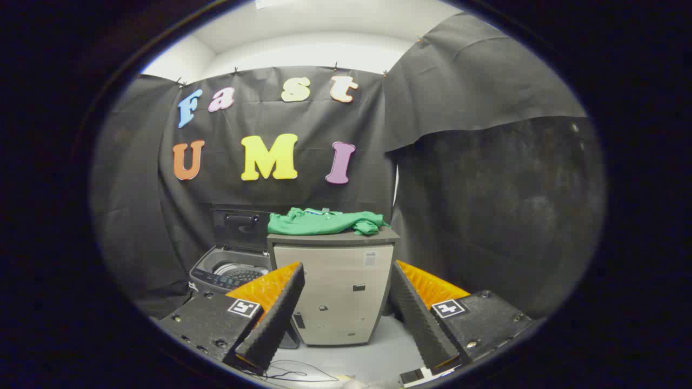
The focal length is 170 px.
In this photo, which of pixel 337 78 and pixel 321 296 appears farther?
pixel 337 78

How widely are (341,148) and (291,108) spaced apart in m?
0.463

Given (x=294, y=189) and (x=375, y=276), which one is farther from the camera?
(x=294, y=189)

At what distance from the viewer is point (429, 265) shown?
2.471ft

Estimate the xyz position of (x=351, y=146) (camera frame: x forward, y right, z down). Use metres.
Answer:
(1.088, 0.004, -0.379)

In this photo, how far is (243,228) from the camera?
0.704m

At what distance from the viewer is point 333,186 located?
3.646 feet

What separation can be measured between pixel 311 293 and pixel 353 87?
138.3 centimetres

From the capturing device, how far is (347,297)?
1.744ft

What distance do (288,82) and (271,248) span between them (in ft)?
3.837

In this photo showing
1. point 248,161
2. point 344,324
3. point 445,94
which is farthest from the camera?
point 248,161

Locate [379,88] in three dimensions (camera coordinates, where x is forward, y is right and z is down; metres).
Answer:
(1.026, 0.207, -0.912)

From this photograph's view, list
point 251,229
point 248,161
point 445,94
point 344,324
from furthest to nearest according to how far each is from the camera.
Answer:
1. point 248,161
2. point 251,229
3. point 344,324
4. point 445,94

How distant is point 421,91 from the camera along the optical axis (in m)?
0.595

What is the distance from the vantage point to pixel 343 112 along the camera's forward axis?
3.400ft

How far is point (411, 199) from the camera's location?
93.8 cm

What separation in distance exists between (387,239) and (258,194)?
870 mm

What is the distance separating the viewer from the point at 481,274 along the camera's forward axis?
0.434m

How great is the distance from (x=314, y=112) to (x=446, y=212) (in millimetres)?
1004

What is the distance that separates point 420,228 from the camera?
33.27 inches

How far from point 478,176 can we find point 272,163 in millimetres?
1059

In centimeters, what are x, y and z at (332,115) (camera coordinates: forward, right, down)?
(101.8, -12.3, -60.8)

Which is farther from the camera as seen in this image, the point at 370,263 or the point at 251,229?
the point at 251,229
